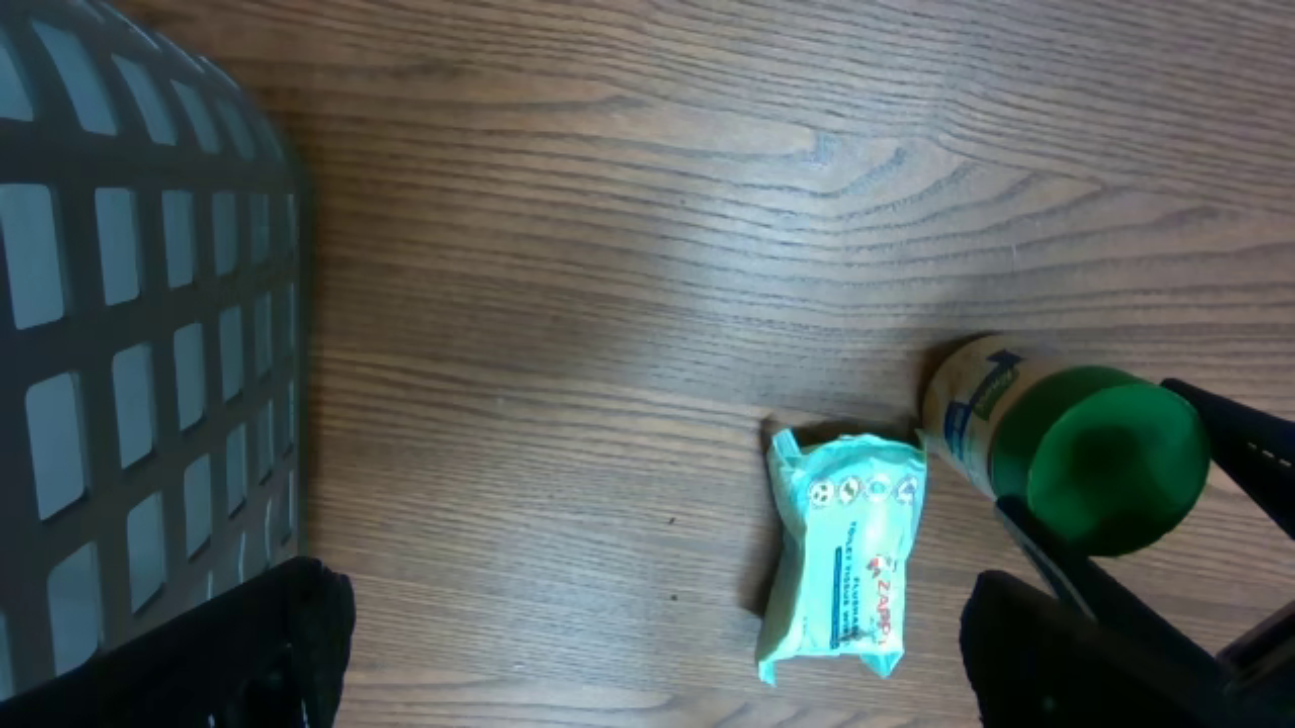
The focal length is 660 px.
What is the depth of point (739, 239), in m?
0.281
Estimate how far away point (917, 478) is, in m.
0.292
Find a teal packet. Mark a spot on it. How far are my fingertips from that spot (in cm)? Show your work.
Where the fingertips would meet: pixel (643, 598), depth ≈ 9.5 cm
Teal packet: pixel (846, 482), depth ≈ 28.5 cm
Ahead = object depth - fingertip depth = 28.5 - 9.5 = 19.0 cm
Right of the fingertips ≈ 8.6 cm
Down from the fingertips ≈ 1.7 cm
Distance = √(ahead² + right² + down²) = √(19.0² + 8.6² + 1.7²) = 20.9 cm
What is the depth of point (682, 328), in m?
0.291
